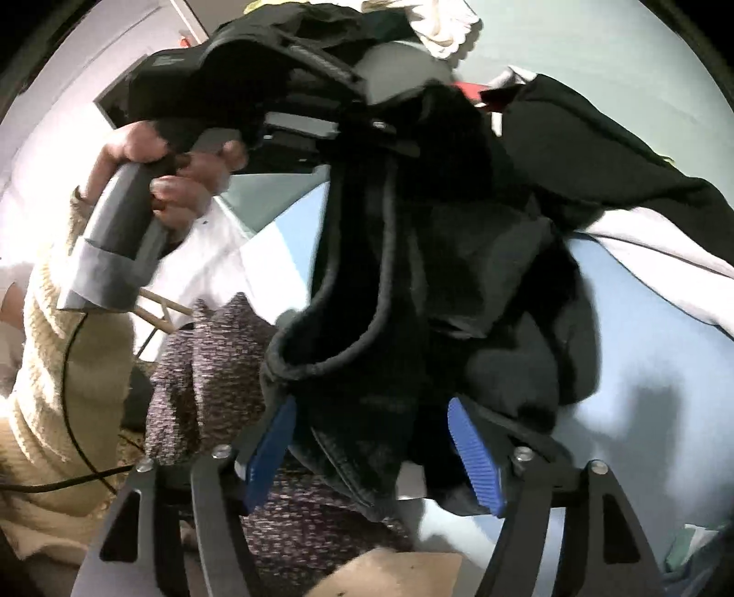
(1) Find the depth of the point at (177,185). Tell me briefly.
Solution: 7.7 centimetres.
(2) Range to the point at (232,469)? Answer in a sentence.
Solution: It's roughly 6.9 centimetres from the lens.
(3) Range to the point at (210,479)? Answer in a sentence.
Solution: I'd estimate 6.1 centimetres.
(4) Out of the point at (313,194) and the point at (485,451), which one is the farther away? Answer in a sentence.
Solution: It would be the point at (313,194).
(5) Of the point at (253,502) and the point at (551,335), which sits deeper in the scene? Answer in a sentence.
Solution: The point at (551,335) is farther.
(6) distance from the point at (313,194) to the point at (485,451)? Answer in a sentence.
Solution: They're about 53.1 centimetres apart.
